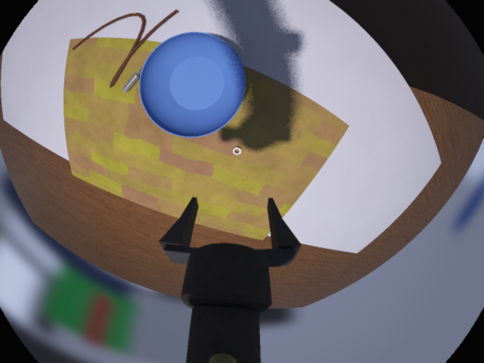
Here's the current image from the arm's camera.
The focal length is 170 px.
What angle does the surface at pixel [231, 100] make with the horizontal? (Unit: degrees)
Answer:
51 deg.
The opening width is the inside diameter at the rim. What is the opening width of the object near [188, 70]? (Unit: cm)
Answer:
14.3 centimeters.
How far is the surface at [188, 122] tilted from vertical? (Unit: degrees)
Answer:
41 deg.
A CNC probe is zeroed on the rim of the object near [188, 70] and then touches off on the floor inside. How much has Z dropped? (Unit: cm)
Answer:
4.2 centimeters.
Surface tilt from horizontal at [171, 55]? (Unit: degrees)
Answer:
47 deg.
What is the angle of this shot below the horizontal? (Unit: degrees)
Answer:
54 deg.
